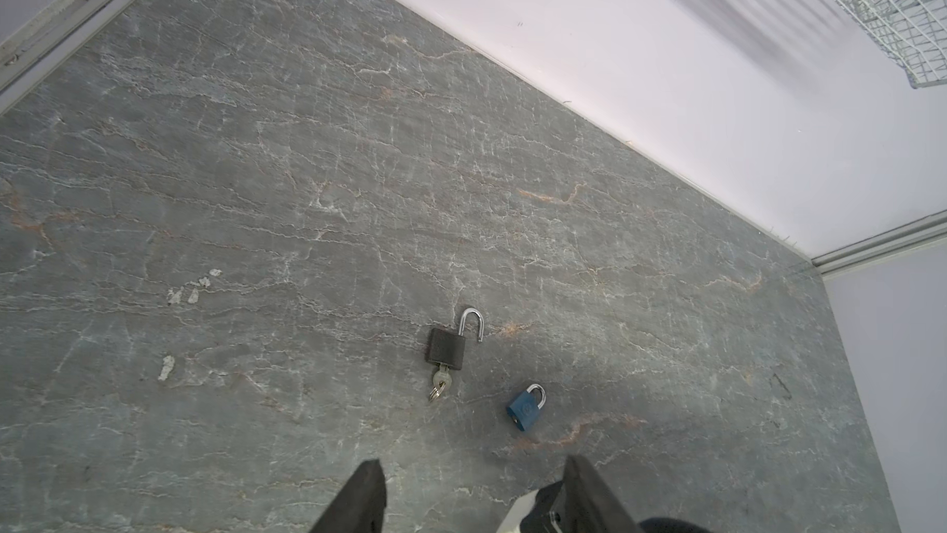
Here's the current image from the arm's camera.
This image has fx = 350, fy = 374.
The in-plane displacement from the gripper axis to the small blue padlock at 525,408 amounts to 5.6 centimeters to the right and 15.3 centimeters down.
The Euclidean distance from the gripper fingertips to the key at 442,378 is 21.3 centimeters.
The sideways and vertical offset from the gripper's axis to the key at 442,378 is 1.9 centimeters to the left and 11.9 centimeters down.
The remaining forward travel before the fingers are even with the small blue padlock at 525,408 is 17.6 centimeters.
